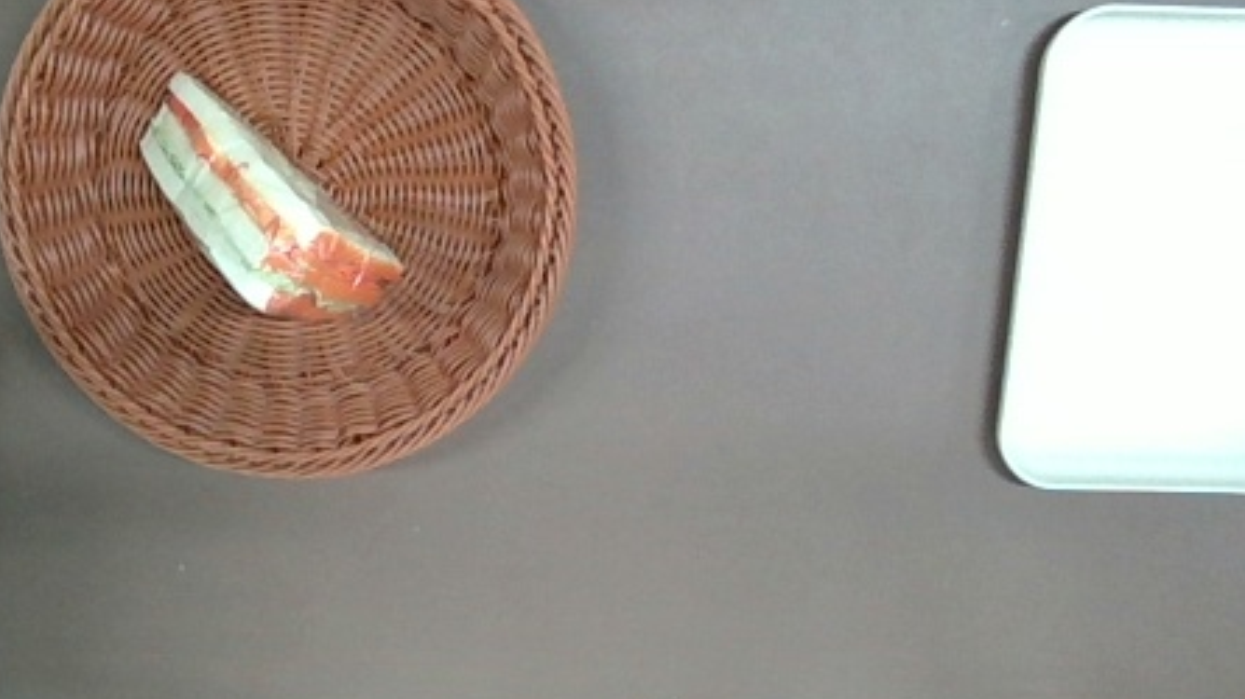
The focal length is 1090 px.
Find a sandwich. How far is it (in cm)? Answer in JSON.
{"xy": [264, 202], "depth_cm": 48.8}
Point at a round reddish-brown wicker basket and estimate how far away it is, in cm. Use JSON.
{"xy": [130, 364], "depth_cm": 58.0}
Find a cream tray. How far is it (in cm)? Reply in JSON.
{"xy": [1193, 253], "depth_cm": 59.5}
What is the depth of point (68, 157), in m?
0.57
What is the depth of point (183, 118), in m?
0.54
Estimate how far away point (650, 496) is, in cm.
62.8
